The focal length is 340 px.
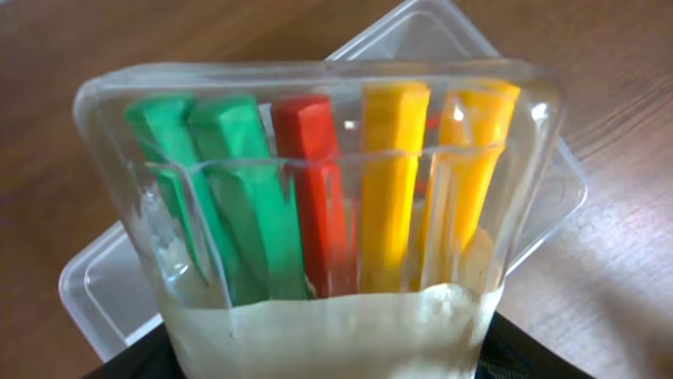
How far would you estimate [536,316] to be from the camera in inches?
12.94

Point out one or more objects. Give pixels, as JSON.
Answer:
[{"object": "container", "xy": [421, 32]}]

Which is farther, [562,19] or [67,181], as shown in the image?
[562,19]

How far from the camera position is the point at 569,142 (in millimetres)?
337

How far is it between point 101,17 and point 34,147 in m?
0.133

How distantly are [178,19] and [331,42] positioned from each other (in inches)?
5.69

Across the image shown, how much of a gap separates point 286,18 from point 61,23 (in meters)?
0.204

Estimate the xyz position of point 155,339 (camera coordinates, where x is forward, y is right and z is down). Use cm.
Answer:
(6.7, -3.6, 2.9)

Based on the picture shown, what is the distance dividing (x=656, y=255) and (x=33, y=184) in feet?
1.961

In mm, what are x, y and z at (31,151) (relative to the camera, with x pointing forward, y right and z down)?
(303, -274, -35)

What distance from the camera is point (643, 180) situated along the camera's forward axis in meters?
0.341

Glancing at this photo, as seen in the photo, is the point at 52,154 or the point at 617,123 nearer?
the point at 52,154

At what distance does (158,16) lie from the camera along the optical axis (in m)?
0.315

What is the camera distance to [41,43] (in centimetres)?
30.7

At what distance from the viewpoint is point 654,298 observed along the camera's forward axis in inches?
13.29

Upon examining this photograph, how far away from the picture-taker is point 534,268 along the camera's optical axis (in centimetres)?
33.0

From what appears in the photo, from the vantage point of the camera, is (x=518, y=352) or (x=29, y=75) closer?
(x=518, y=352)

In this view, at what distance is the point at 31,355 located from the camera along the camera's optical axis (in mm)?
297
